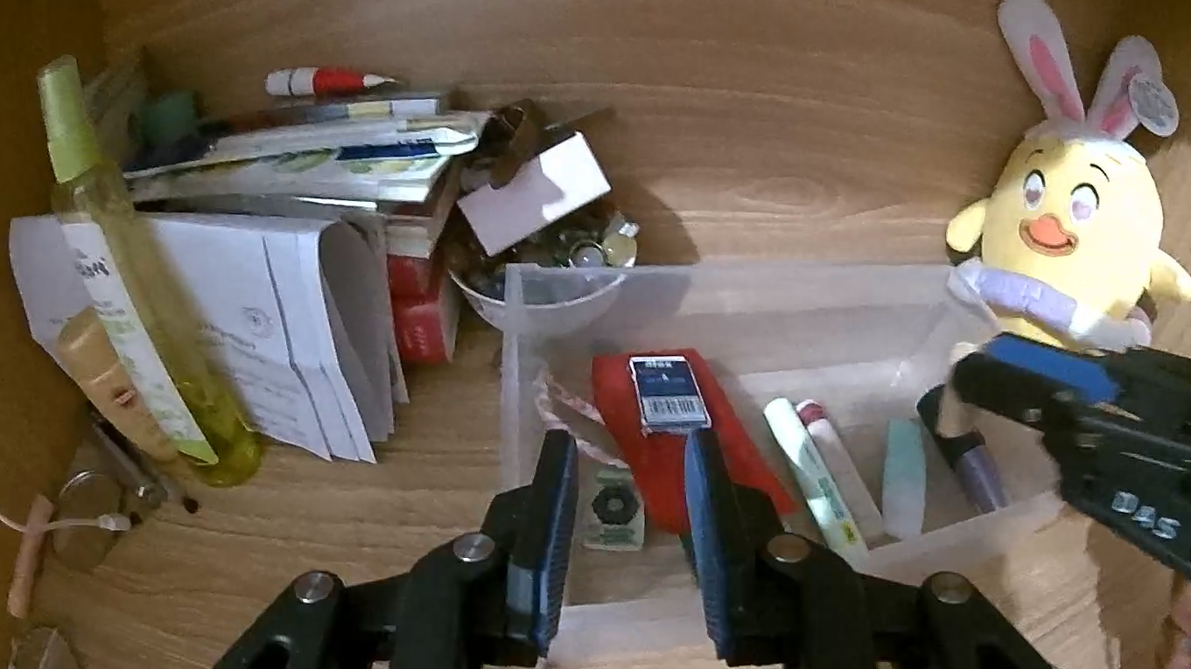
Question: Grasp planning: width of the small blue-and-white packet? Report lengths in millimetres.
Answer: ~30 mm

Question: Can you tell how far the small white tile is from the camera? Report lengths in millimetres.
Answer: ~216 mm

Question: Quick one: depth of the small blue-and-white packet? Report lengths in millimetres.
Answer: ~231 mm

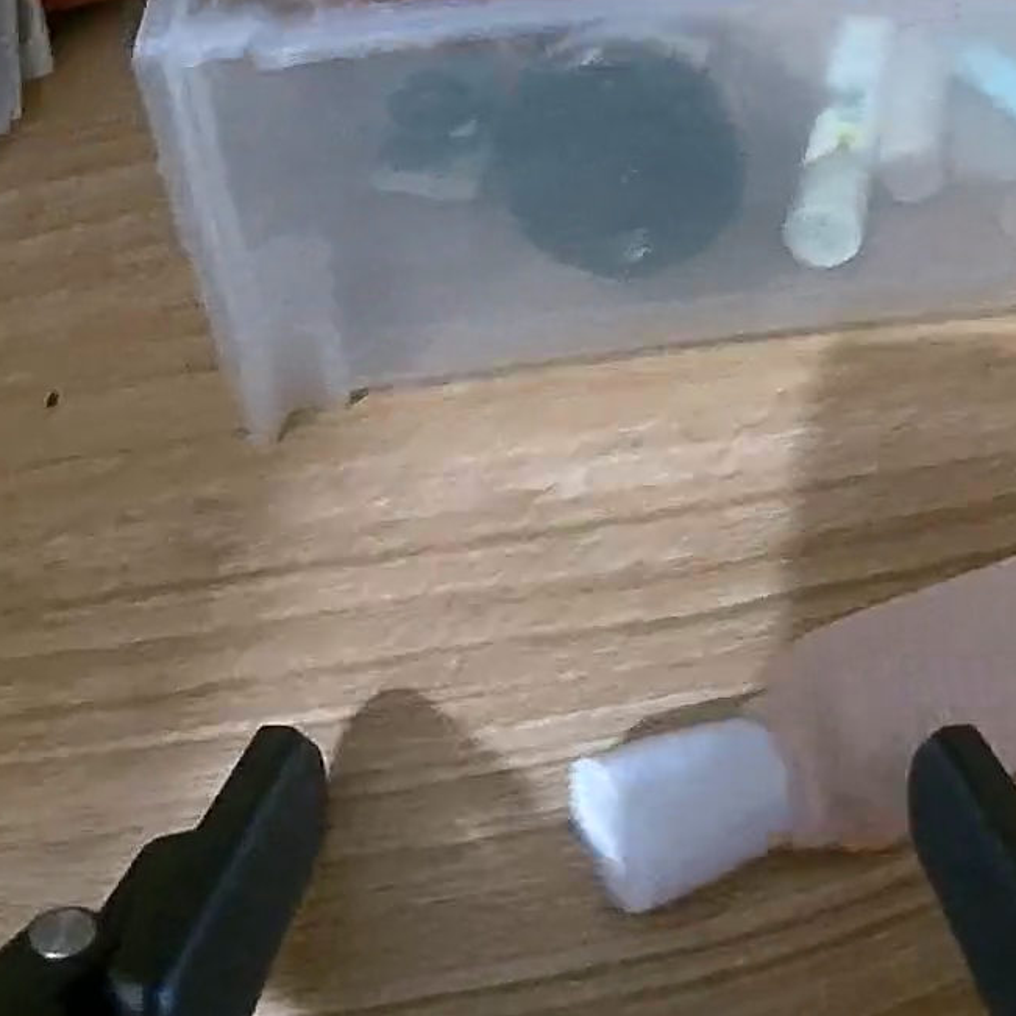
Question: Grasp planning: width of the white cap? Report lengths in millimetres.
Answer: ~27 mm

Question: Can you tell how far the pink tube is from the camera? Report lengths in millimetres.
Answer: ~137 mm

Question: Quick one: depth of the white cap? Report lengths in millimetres.
Answer: ~114 mm

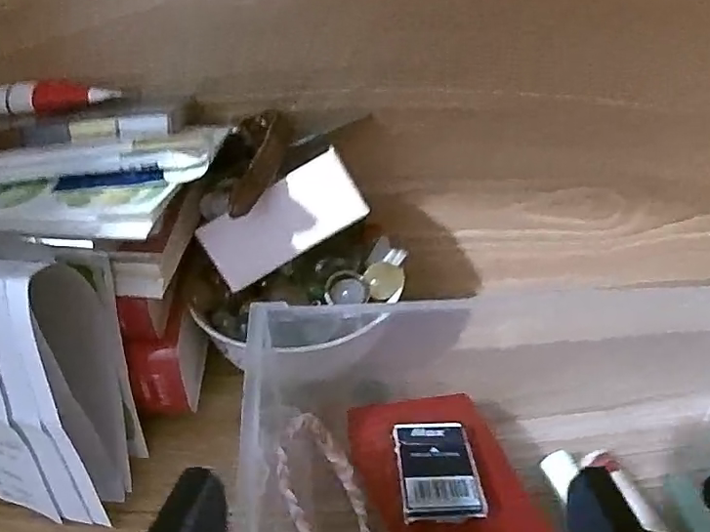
Question: Grasp planning: width of the small black box? Report lengths in millimetres.
Answer: ~29 mm

Question: Can you tell how far the small black box is from the camera? Report lengths in millimetres.
Answer: ~207 mm

